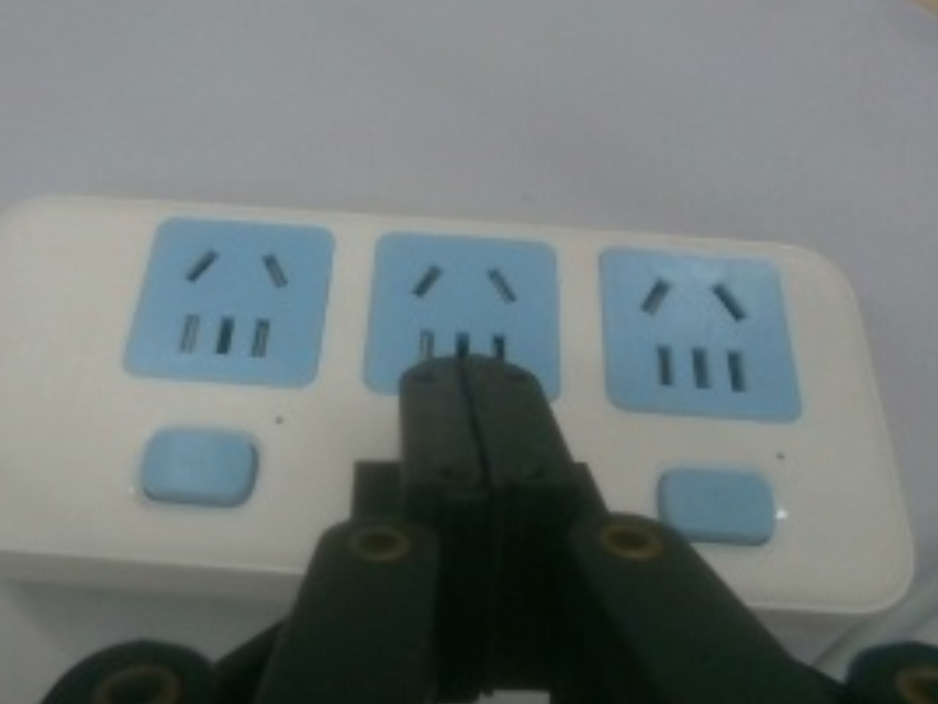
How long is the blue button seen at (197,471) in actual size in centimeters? I make the blue button seen at (197,471) about 1.9 centimeters.
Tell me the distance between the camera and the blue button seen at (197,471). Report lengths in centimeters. It's 12.3 centimeters away.
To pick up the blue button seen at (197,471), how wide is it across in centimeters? 1.2 centimeters or so.
